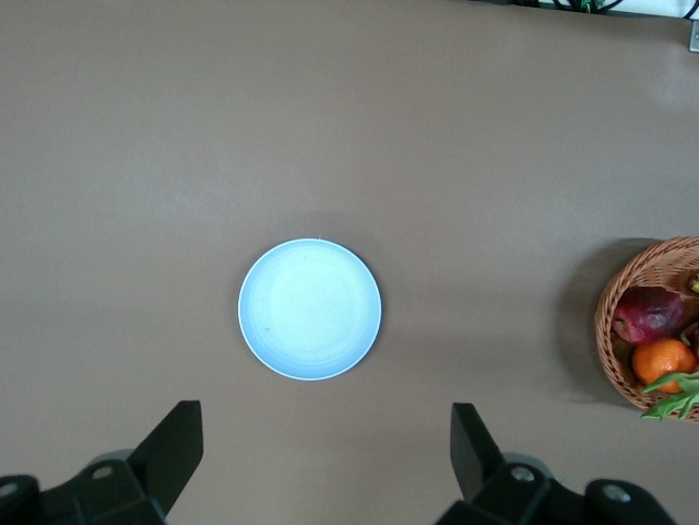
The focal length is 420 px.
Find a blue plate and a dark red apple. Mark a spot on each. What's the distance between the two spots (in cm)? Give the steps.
Blue plate: at (309, 303), depth ≈ 60.6 cm
Dark red apple: at (649, 312), depth ≈ 53.5 cm
Offset in the image plane ≈ 44.0 cm
Depth offset = 60.6 − 53.5 = 7.1 cm
Total distance = √(offset in the image plane² + depth offset²) = √(44.0² + 7.1²) = 44.6 cm
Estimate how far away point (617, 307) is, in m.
0.562
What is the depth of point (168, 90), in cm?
59.2
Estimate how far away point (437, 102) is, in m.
0.596
